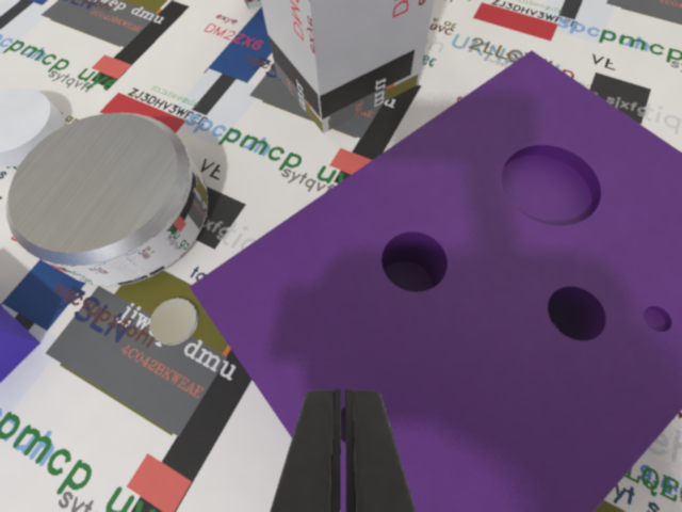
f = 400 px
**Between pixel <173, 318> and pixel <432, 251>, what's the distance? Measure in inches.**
4.9 inches

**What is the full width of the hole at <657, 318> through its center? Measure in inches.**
0.4 inches

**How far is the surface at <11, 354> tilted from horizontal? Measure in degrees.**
90°

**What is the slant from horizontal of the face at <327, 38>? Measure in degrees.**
90°

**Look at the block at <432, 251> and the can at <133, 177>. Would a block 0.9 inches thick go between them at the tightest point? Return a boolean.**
true

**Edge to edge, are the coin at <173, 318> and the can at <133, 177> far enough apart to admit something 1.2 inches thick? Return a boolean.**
false

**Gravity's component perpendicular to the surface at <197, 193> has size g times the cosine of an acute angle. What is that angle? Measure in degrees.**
90°

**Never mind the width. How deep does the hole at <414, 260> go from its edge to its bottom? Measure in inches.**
1.3 inches

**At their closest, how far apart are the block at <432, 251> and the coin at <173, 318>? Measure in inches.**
0.4 inches

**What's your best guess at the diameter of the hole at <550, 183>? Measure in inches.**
1.7 inches

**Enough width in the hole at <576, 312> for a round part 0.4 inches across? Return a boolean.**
true

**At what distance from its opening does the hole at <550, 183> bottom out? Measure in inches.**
0.3 inches

